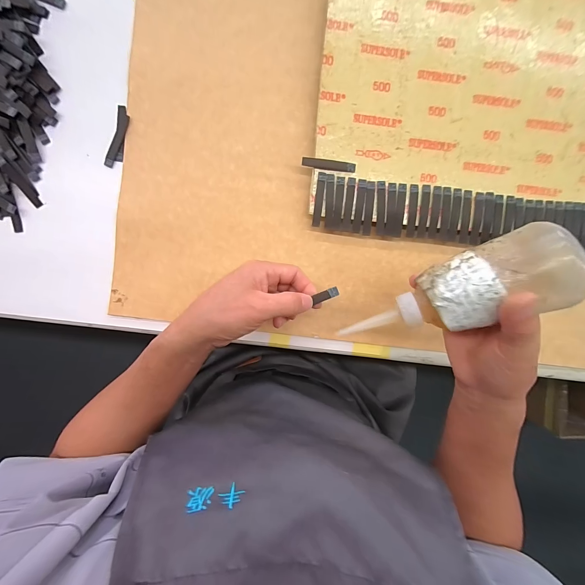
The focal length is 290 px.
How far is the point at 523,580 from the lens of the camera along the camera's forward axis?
26.0 cm

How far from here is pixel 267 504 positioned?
200 millimetres

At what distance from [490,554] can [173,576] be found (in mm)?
304

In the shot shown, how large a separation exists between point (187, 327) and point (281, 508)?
0.152 metres

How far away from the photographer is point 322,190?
325 millimetres

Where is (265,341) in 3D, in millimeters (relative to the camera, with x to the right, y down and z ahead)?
(-32, 58, 343)

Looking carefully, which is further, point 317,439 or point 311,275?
point 311,275

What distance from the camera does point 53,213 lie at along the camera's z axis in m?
0.338

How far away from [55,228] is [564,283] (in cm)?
49.2

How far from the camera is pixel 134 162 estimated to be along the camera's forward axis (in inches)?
12.97

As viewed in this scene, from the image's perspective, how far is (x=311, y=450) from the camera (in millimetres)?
252

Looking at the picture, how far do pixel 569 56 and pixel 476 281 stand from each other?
33.3 centimetres

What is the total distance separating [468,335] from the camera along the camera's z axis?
0.257 m

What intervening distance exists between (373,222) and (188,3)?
315 millimetres

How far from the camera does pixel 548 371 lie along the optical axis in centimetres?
35.9

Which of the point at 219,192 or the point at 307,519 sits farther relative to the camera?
the point at 219,192

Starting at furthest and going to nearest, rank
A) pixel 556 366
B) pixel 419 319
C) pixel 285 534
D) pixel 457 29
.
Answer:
pixel 556 366 > pixel 457 29 > pixel 419 319 > pixel 285 534

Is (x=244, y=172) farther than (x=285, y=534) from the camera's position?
Yes

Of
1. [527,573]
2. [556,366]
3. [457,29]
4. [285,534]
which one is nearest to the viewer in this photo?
[285,534]

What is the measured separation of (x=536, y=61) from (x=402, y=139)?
0.168m

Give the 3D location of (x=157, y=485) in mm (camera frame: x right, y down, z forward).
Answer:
(-99, 141, 210)

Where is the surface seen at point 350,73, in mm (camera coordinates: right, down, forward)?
(63, -239, 314)

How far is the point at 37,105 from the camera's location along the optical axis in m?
0.316
